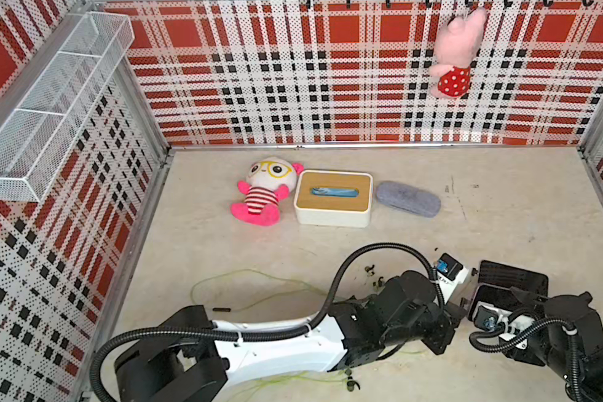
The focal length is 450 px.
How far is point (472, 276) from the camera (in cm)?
98.7
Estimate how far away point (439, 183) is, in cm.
115.4
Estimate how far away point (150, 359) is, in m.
0.459
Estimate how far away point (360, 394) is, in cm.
83.3
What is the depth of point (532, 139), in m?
1.263
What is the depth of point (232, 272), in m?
1.003
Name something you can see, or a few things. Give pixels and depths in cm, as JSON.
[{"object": "grey fabric case", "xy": [392, 194], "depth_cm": 108.9}, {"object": "white tissue box wooden lid", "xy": [332, 198], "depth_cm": 105.3}, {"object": "pink striped plush doll", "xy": [270, 180], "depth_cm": 108.1}]
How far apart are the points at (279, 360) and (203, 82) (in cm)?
82.0
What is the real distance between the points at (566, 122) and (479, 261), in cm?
50.0
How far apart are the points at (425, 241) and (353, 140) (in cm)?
38.2
